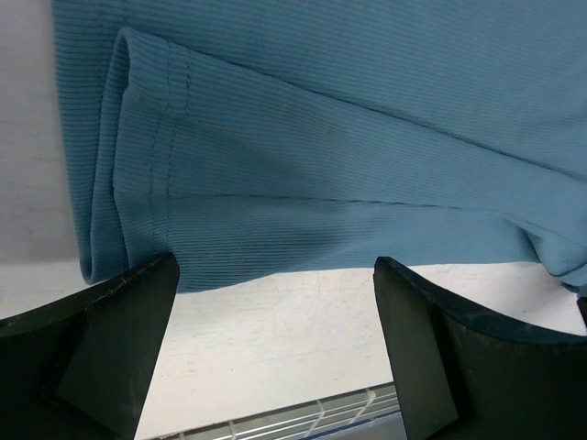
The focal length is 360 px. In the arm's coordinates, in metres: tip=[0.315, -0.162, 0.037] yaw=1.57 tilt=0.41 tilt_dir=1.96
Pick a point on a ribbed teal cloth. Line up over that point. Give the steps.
Ribbed teal cloth: pixel (251, 137)
Spot straight below the gripper: (262, 240)
Error right in the picture ≈ 0.000 m
Error up in the picture ≈ 0.049 m
Picture right, in the arm's axes = (cos(yaw), sin(yaw)) = (cos(1.57), sin(1.57)) = (0.001, 1.000)
Picture up, in the arm's axes = (-sin(yaw), cos(yaw)) = (-1.000, 0.001)
Move = error right × picture right + error up × picture up = 0.000 × (0.001, 1.000) + 0.049 × (-1.000, 0.001) = (-0.049, 0.000) m
Target = tip + move = (0.315, -0.162) + (-0.049, 0.000) = (0.266, -0.162) m
Distance to move = √((-0.049)² + 0.000²) = 0.049 m
Lined up already (within 0.02 m)? 0.049 ≥ 0.02, so no
